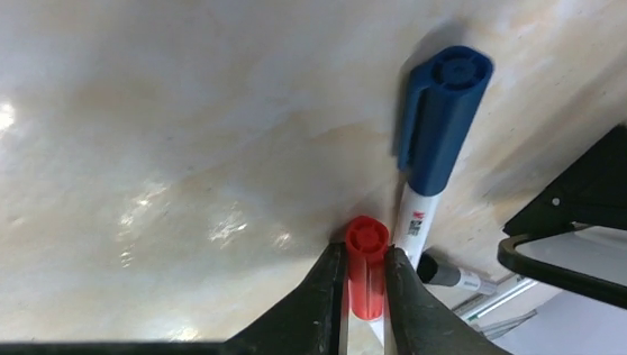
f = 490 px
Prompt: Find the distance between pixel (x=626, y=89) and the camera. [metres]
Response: 0.147

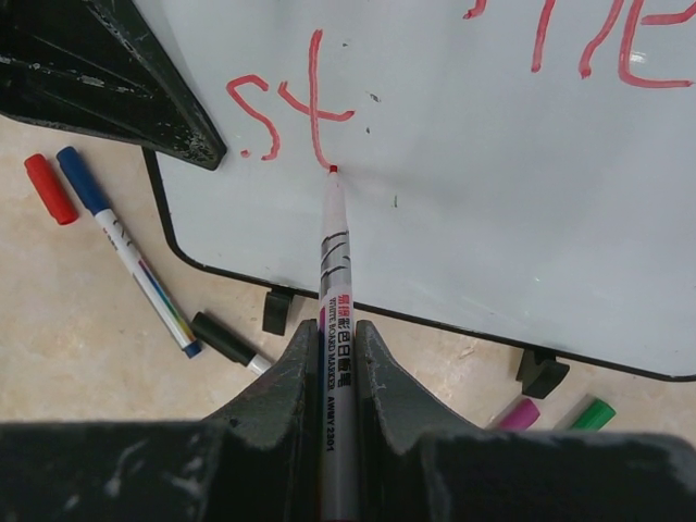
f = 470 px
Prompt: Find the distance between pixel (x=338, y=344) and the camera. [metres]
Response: 0.117

